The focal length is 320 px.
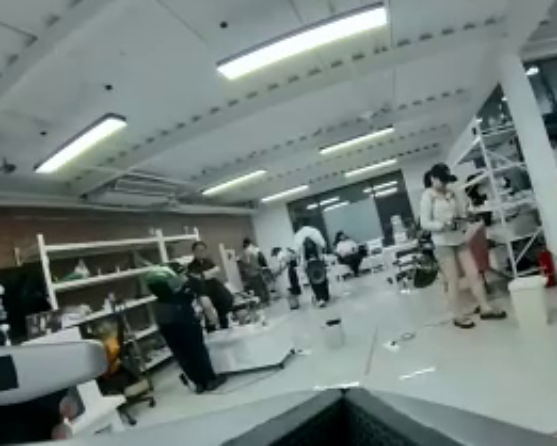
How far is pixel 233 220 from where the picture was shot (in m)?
5.578

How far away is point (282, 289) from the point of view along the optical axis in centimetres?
510.9

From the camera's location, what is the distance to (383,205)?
16.361 ft

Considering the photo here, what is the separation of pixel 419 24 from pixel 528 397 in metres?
3.188

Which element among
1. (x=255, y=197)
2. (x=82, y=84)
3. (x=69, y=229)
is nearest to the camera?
(x=82, y=84)

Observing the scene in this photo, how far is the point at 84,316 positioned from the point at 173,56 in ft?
10.042

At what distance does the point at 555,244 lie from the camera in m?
2.657

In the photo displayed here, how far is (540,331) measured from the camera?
1.936 metres

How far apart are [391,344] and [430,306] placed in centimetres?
114.1

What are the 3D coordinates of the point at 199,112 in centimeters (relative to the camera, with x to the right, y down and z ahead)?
(-92.3, -125.7, 365.3)

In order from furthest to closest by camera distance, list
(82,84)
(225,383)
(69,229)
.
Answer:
(69,229)
(225,383)
(82,84)

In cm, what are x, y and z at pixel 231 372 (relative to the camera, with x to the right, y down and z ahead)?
(-56.2, 164.5, 344.9)

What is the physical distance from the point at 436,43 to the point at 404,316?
3.143 m

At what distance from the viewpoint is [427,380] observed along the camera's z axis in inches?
77.35

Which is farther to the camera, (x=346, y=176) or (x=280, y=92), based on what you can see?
(x=346, y=176)

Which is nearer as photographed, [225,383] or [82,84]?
[82,84]

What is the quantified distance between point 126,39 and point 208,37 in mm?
607

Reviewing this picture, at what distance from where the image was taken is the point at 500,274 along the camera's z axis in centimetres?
375.4

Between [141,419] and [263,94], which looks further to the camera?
[263,94]

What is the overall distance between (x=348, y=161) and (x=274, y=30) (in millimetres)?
2767

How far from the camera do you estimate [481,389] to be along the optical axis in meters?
1.595

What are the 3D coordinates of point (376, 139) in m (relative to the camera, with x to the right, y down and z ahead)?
(1.505, -1.325, 4.825)

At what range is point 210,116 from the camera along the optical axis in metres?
3.699
